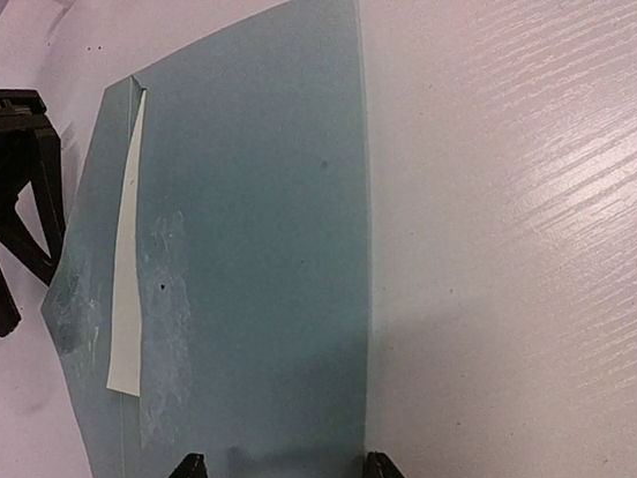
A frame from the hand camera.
distance gripper fingertips→the white strip @ column 125, row 360? -> 3.5 inches
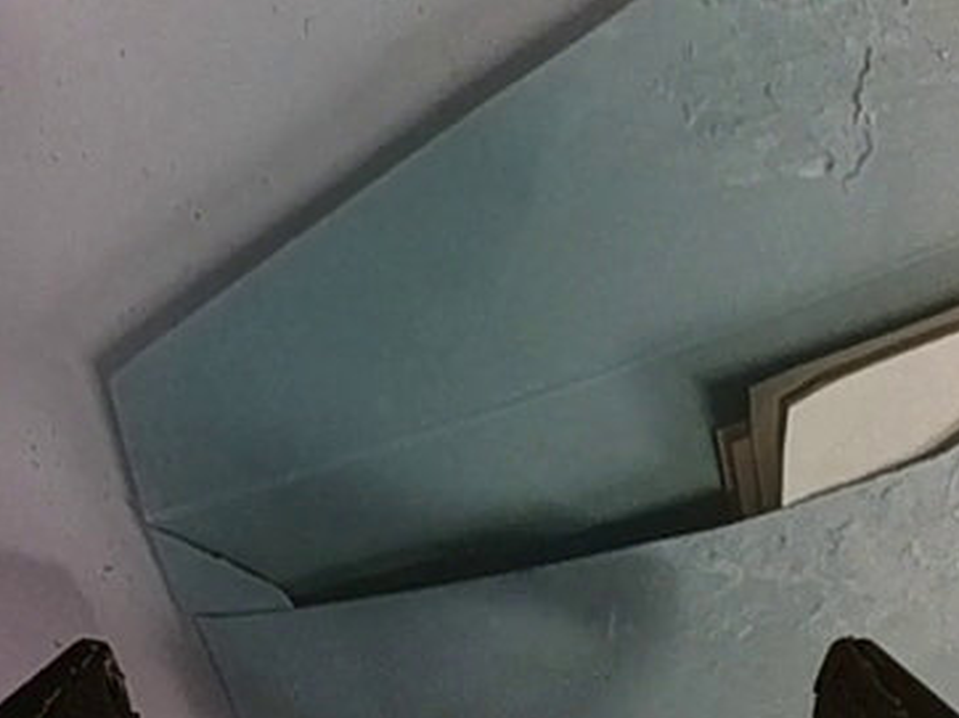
distance gripper fingertips→the envelope @ column 515, row 661? -> 1.1 inches
